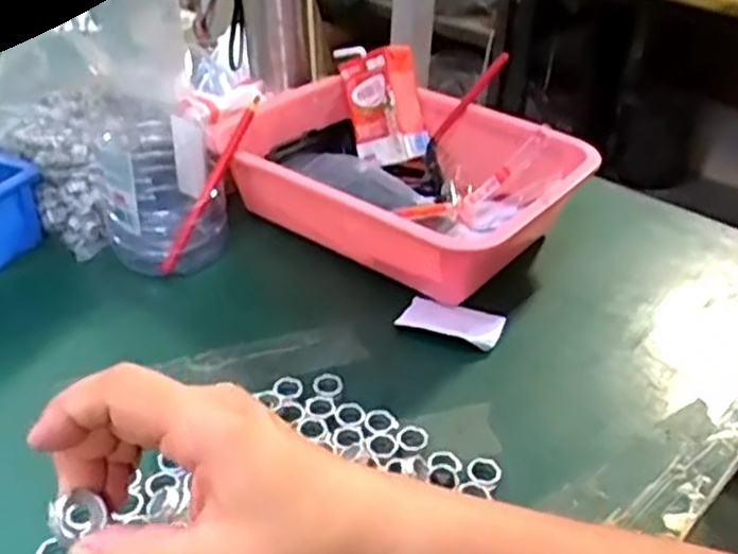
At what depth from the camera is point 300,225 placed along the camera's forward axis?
66.2cm

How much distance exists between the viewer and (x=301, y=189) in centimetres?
61.7

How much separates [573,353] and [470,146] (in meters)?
0.231

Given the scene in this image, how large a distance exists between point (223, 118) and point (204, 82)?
125 mm

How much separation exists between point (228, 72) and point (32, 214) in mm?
269

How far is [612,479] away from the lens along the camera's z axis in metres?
0.468

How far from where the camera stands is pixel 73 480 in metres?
0.281

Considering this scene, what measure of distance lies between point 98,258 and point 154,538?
1.416ft

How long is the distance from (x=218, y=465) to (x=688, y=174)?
2.308 metres

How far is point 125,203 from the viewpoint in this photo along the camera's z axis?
0.615 meters

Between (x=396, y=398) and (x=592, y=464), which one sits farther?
(x=396, y=398)

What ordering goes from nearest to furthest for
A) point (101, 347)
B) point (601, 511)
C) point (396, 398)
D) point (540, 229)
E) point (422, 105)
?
point (601, 511)
point (396, 398)
point (101, 347)
point (540, 229)
point (422, 105)

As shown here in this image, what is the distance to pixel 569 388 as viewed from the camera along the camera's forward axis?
0.536m

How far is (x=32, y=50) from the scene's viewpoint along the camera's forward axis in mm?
692

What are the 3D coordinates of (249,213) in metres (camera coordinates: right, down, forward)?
(-0.108, -0.057, 0.695)

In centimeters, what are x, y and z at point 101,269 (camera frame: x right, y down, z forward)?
(-22.5, -0.7, 64.6)

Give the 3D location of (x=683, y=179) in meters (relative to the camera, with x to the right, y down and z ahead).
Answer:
(0.980, -0.302, 2.393)

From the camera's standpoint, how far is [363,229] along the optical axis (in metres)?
0.604

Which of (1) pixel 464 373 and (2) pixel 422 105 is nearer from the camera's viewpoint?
(1) pixel 464 373

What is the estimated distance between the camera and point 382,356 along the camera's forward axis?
1.831ft

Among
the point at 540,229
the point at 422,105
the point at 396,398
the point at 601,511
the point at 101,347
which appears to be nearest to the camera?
the point at 601,511

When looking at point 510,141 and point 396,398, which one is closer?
point 396,398
